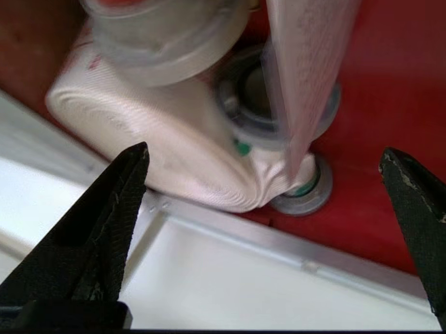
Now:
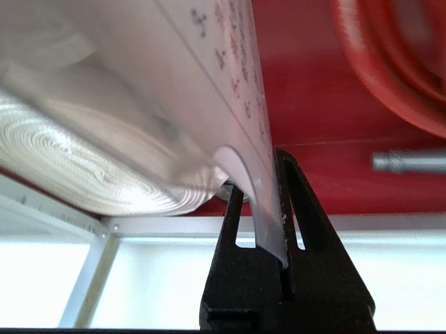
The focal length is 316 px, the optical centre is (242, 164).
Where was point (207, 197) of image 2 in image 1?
[259, 204]
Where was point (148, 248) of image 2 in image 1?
[190, 233]
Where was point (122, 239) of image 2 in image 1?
[169, 218]
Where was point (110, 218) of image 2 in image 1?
[162, 195]
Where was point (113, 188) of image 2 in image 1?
[171, 173]
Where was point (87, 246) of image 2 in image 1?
hidden
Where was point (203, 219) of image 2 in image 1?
[249, 224]
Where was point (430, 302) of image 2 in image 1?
out of view
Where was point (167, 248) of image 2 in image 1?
[208, 239]
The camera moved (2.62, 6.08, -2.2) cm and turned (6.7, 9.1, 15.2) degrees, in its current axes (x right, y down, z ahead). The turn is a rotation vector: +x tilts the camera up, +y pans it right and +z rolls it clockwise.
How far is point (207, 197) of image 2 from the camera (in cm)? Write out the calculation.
Match in image 1: (259, 204)
Lens distortion: small
With the camera's turn undone = (259, 204) rotated by (-6.7, -9.1, -15.2) degrees = (224, 243)
Shift in y = 243 - 197 = 46 px
Pixels from centre = 243 - 164 = 79 px
Depth = (focal length · move down - pixels from centre · move ahead) / shift = (316 · 6.08 - 79 · (-2.2)) / 46 = (1921.28 - (-173.8)) / 46 = 2095.08 / 46 = 45.5 cm
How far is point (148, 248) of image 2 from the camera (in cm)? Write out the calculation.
Match in image 1: (190, 233)
Lens distortion: small
With the camera's turn undone = (190, 233) rotated by (-6.7, -9.1, -15.2) degrees = (161, 295)
Shift in y = 295 - 248 = 47 px
Pixels from centre = 295 - 164 = 131 px
Depth = (focal length · move down - pixels from centre · move ahead) / shift = (316 · 6.08 - 131 · (-2.2)) / 47 = (1921.28 - (-288.2)) / 47 = 2209.48 / 47 = 47.0 cm
